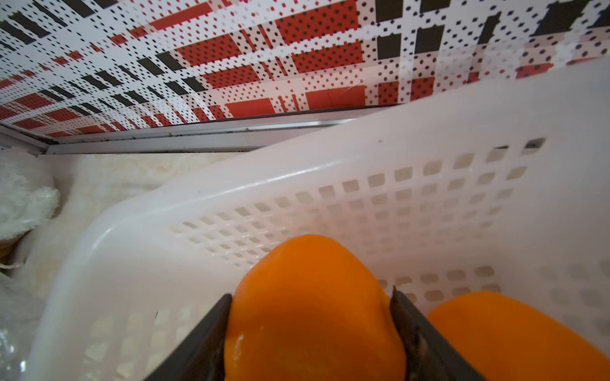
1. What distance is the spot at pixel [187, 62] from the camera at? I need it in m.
Looks like 0.221 m.
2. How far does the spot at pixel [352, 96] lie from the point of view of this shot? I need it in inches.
It's roughly 8.9 in from the lens.
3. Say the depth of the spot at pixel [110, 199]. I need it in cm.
Roughly 30.2 cm.
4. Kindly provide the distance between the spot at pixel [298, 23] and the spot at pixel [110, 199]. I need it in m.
Straight line: 0.332 m.
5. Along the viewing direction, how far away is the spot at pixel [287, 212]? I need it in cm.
Roughly 11.3 cm.
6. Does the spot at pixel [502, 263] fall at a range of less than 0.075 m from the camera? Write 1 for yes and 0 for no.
0
